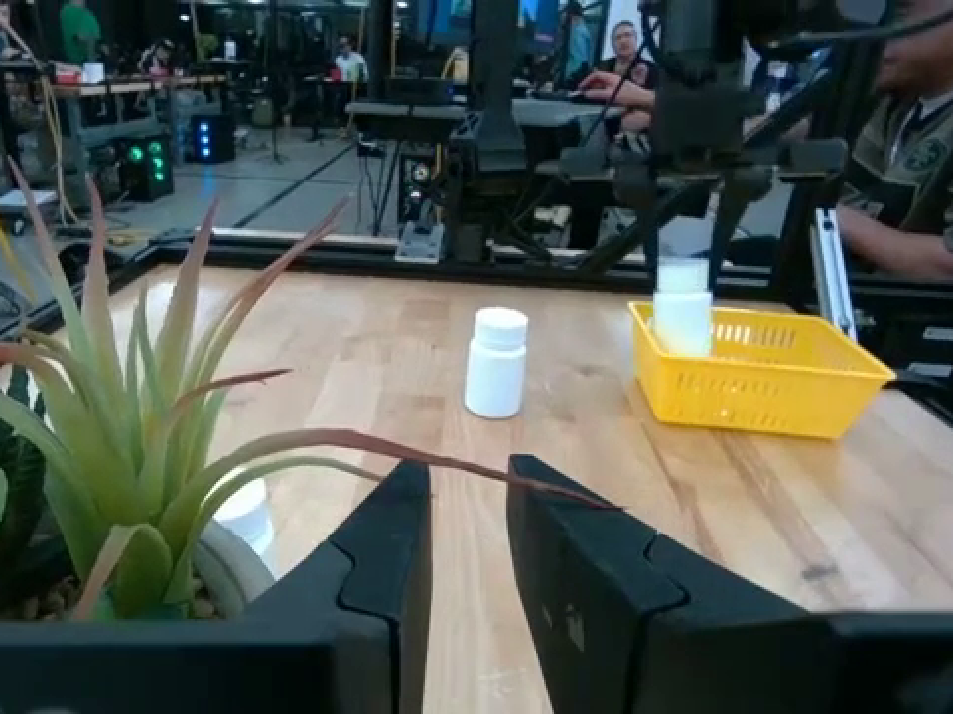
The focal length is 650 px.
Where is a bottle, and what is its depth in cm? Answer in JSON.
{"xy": [681, 314], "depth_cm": 47.6}
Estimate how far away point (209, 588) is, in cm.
14.8
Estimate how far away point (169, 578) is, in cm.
12.6
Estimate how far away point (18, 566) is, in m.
0.14
